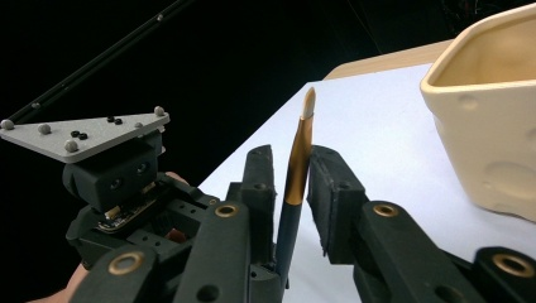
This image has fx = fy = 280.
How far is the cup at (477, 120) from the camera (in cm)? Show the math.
True size: about 12.2 cm
Edge pixels: (477, 22), (477, 203)
Apparent size = 203 - 22 = 181 px
Distance from the camera = focal length * true size / apparent size = 280 * 12.2 / 181 = 18.9 cm
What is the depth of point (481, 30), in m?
0.179
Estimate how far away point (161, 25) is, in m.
1.030
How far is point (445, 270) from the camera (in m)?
0.050
